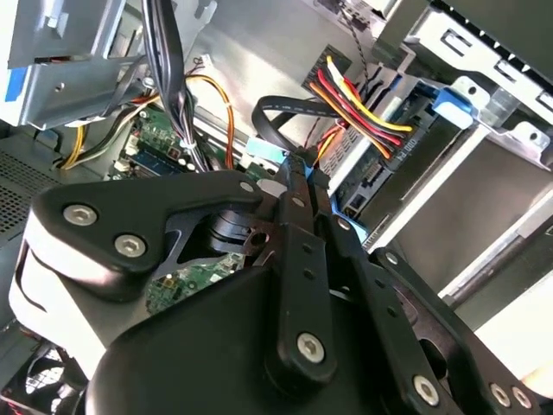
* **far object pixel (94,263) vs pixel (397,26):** Pixel (397,26)
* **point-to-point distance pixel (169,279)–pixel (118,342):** 340 millimetres
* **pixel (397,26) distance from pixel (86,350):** 140 millimetres
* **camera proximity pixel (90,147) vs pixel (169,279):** Pixel (90,147)
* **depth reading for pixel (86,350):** 66 millimetres
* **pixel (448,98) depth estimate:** 146 millimetres
